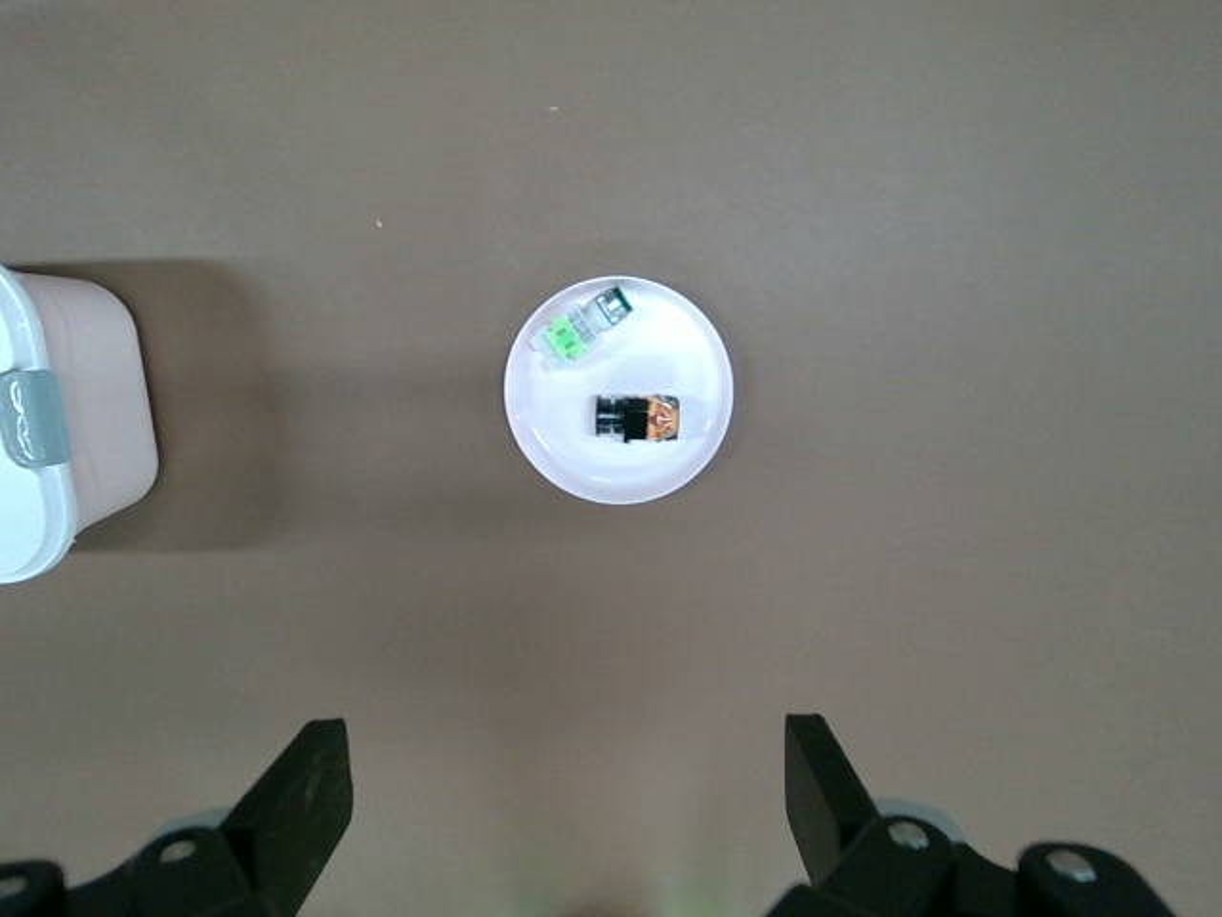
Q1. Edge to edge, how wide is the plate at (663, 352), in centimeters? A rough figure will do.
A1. 19 centimeters

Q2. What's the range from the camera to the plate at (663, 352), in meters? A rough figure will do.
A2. 0.60 meters

